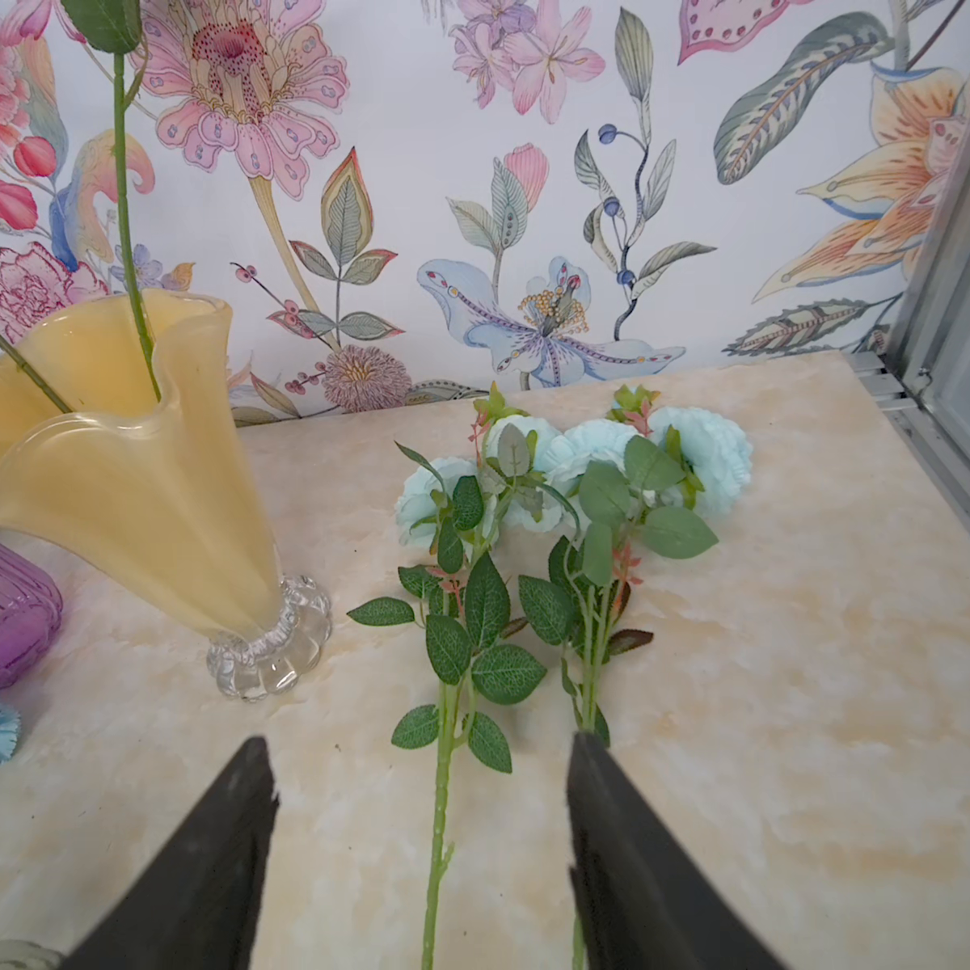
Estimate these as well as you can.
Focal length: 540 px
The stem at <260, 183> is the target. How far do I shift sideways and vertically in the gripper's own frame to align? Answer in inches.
5.0 to the left, then 3.2 up
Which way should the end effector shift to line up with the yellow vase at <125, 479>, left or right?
left
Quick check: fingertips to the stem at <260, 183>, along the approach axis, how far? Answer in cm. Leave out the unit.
40.6
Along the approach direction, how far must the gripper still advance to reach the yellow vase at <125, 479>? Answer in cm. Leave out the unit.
13.4
